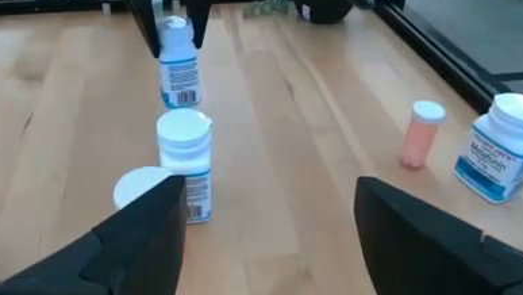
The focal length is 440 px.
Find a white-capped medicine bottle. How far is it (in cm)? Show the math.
Pixel: (183, 123)
Opposite edges: (161, 165), (210, 165)
Apparent size = 210 - 161 = 49 px
True size ≈ 3.6 cm
Depth = focal length · true size / apparent size = 440 · 3.6 / 49 = 32.3 cm
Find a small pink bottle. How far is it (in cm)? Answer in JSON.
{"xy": [429, 114], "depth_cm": 37.2}
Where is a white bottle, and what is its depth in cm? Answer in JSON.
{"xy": [507, 142], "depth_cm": 34.4}
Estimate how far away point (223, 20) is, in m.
0.661
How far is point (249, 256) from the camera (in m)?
0.328
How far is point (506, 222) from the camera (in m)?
0.355
